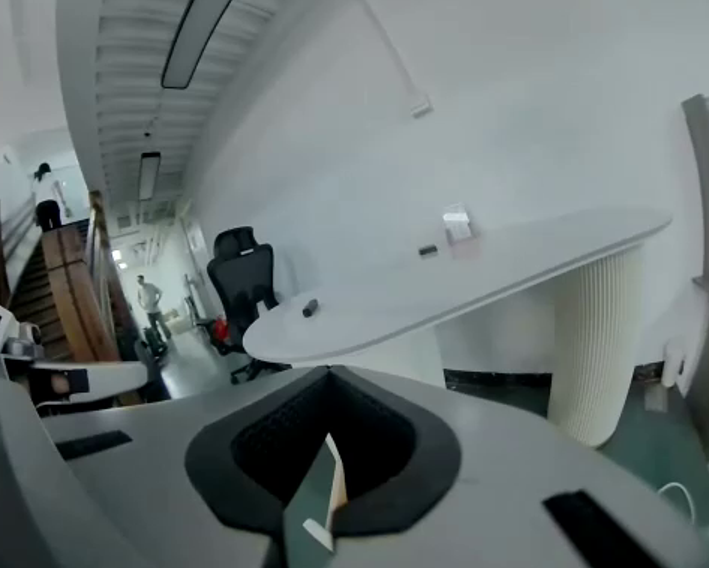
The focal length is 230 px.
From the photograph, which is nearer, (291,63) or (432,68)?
(432,68)

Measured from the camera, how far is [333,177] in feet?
3.626

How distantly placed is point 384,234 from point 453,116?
591 millimetres

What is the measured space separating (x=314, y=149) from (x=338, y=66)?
0.460 meters

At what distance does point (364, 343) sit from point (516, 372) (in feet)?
3.234

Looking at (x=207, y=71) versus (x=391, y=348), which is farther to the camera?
(x=207, y=71)

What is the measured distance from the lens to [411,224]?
3.152 feet

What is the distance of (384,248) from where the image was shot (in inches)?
42.84

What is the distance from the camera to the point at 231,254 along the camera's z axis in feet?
4.128

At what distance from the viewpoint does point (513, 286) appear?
34.0 cm

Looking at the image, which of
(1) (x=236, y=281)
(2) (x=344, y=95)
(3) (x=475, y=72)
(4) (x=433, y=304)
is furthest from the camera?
(1) (x=236, y=281)

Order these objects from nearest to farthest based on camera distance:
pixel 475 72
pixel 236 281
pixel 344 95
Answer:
pixel 475 72 < pixel 344 95 < pixel 236 281

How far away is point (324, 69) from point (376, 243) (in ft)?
3.217

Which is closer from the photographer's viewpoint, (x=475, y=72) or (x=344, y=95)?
(x=475, y=72)

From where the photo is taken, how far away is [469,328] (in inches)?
38.53

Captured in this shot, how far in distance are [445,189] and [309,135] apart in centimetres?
81.6

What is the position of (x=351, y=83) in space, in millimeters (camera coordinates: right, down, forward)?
(1, -953, 833)

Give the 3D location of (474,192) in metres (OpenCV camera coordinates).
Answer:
(0.460, -0.333, 0.763)

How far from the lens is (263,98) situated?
1166 mm

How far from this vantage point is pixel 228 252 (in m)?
1.248

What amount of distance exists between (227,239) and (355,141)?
3.118 ft

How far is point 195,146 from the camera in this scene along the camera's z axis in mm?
1957

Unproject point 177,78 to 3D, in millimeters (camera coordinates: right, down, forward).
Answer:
(-1078, -1228, 800)
